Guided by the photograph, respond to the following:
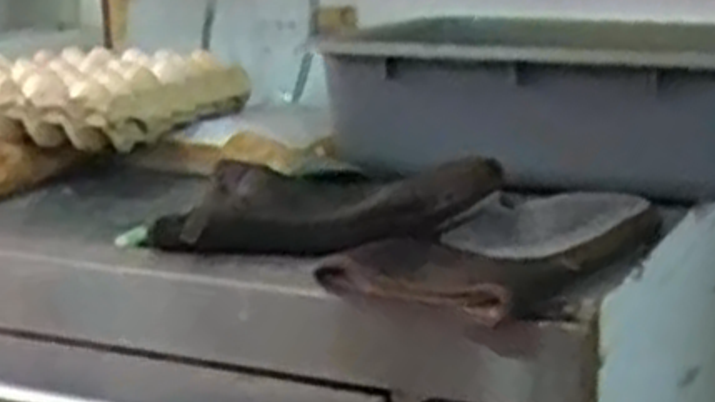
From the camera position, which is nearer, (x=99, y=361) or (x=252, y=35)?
(x=99, y=361)

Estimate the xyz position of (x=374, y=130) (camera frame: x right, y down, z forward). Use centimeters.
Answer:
(1.9, -7.7, 138.3)

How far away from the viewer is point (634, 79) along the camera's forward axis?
4.042 feet

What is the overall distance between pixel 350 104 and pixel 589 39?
49.3cm

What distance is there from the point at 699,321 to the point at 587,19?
0.429 meters

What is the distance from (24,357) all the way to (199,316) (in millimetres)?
224

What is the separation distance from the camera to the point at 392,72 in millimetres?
1309

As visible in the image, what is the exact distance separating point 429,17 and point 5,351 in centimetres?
76.8

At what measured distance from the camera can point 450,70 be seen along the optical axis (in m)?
1.291

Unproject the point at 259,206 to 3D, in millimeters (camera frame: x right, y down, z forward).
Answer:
(-86, 4, 1122)

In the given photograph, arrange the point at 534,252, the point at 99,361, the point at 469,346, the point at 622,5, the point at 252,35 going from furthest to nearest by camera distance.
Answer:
the point at 252,35 > the point at 622,5 > the point at 99,361 > the point at 534,252 > the point at 469,346

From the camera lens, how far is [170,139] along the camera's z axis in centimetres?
145.5

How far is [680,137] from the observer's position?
1311mm

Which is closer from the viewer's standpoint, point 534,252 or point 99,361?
point 534,252

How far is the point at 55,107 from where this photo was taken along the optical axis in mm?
1334

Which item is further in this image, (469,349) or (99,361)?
(99,361)

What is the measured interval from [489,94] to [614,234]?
300 mm

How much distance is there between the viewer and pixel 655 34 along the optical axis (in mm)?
1639

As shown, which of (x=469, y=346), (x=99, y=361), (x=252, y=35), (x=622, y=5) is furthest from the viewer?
(x=252, y=35)

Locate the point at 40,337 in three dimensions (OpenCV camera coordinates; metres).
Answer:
(-0.286, 0.124, 1.173)

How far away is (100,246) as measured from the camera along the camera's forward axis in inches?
45.02

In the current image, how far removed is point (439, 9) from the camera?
1697mm

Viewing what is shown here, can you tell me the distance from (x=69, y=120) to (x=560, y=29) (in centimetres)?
70.6
